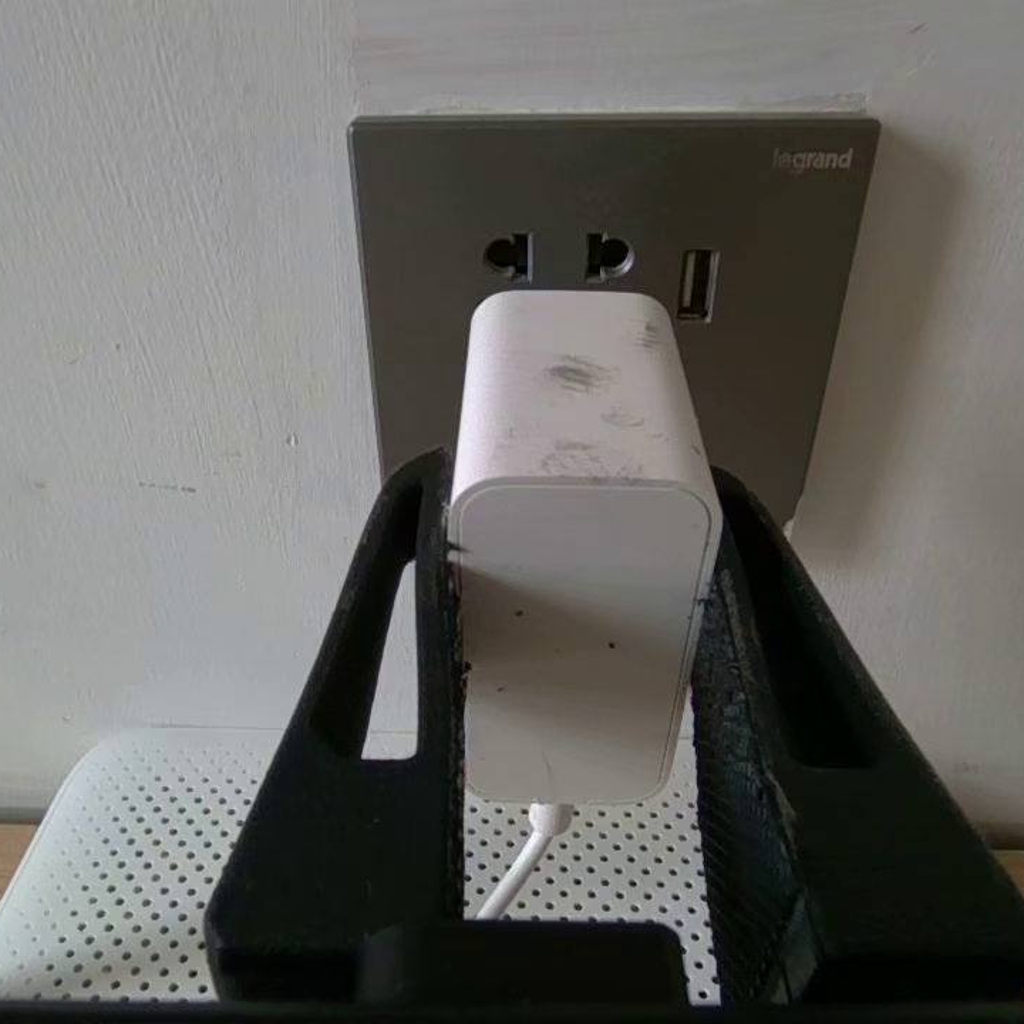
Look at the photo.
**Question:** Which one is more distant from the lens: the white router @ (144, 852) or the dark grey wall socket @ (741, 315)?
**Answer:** the white router

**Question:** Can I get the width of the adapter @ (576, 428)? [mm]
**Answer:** 29 mm

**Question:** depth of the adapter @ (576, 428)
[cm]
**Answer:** 10.7 cm

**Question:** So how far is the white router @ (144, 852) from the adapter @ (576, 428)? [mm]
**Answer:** 162 mm

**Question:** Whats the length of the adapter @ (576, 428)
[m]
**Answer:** 0.073 m

